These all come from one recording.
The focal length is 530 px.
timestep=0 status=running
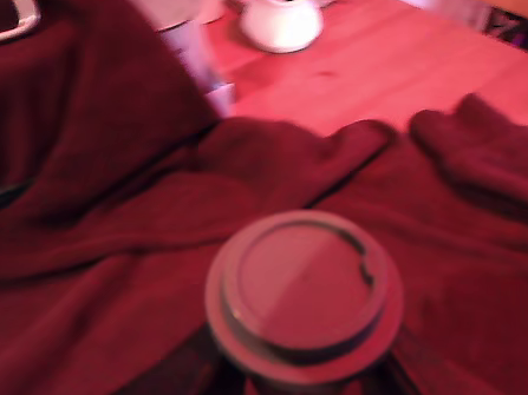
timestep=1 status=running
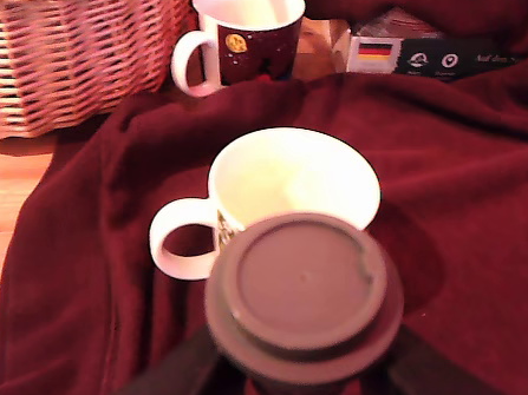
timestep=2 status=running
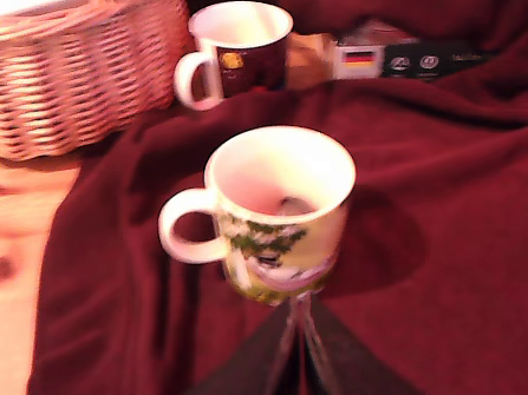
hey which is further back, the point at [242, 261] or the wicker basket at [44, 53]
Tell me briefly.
the wicker basket at [44, 53]

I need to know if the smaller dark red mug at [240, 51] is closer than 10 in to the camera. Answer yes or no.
No

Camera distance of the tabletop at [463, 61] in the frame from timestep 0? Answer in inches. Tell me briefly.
Close to 22.1 in.

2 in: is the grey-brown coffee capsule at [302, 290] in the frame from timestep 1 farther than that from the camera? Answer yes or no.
Yes

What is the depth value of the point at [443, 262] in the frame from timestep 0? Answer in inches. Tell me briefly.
Around 14.3 in.

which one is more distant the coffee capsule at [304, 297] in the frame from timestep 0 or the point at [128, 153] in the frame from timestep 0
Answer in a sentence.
That would be the point at [128, 153] in the frame from timestep 0.

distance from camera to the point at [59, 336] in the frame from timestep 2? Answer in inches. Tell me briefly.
Depth: 12.4 in.

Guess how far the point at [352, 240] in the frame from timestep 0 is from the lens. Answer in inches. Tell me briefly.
Roughly 4.0 in.

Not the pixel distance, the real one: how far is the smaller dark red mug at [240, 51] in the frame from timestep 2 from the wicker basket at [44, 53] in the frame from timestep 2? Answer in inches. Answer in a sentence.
My estimate is 5.5 in.

